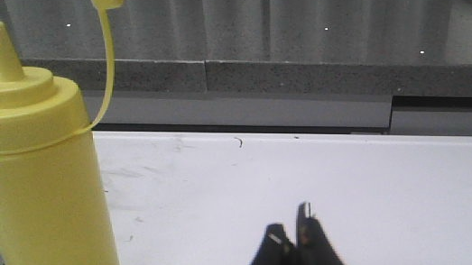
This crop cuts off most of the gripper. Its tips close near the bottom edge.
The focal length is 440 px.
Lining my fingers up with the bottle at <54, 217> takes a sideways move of thirteen centimetres to the left.
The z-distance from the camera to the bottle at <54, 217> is twenty-five centimetres.
